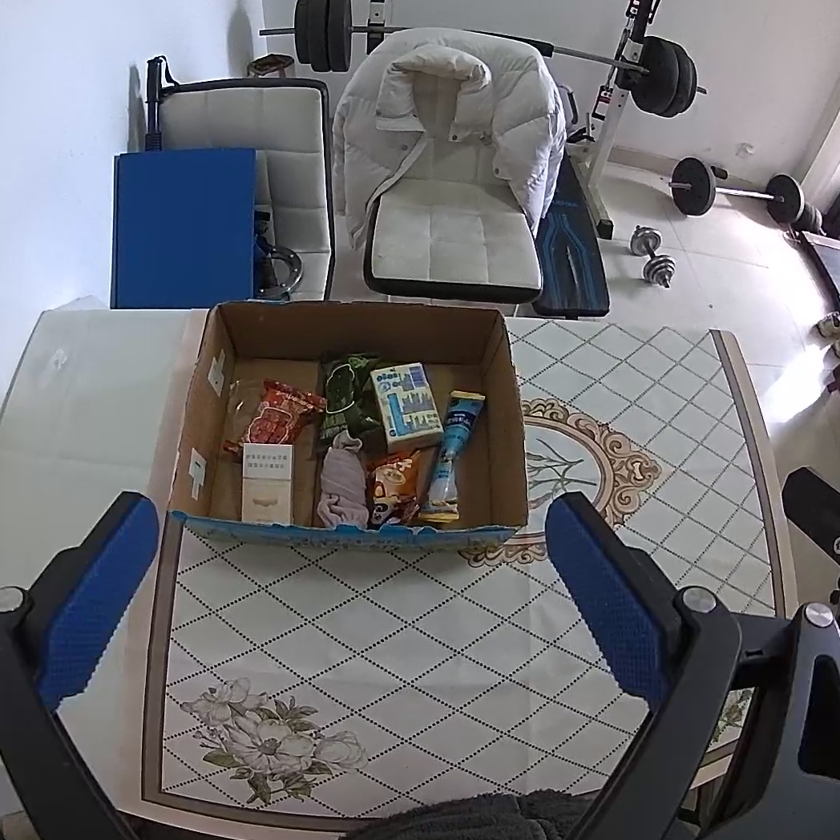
How long do you think the white-blue carton at pixel (405, 406) is in inches?
3.8
Depth-wise, which is further back, the white puffer jacket at pixel (526, 111) or the white-blue carton at pixel (405, 406)?
white puffer jacket
Would you mind estimating how wide the white-blue carton at pixel (405, 406) is in inches?
2.5
Camera distance of the blue tube at pixel (454, 450) in inches?
20.8
Can you tell how far the white box at pixel (267, 481) is from the camera in inches?
19.8
Which one is deeper in the image, the table at pixel (362, 651) or the green bag at pixel (349, 401)?
green bag
Who is nearer to the camera, the red snack bag at pixel (276, 417) or the blue board at pixel (183, 224)?
red snack bag
